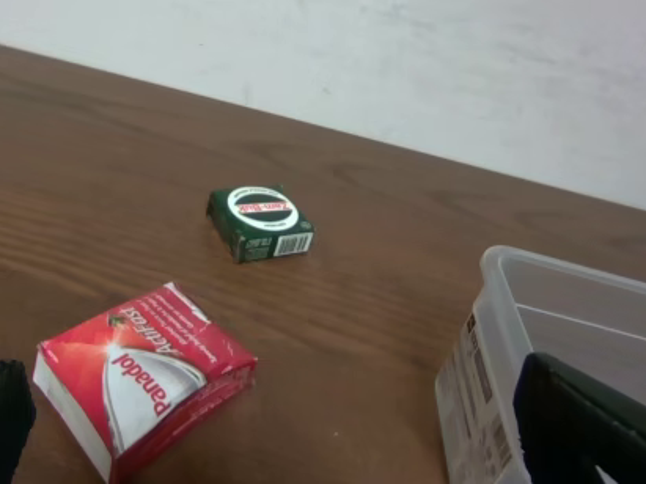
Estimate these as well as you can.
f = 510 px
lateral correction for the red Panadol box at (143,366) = left by 0.055 m
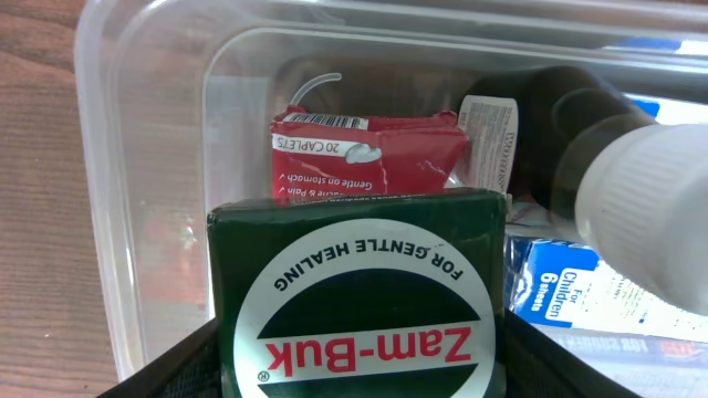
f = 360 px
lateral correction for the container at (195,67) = left by 0.069 m
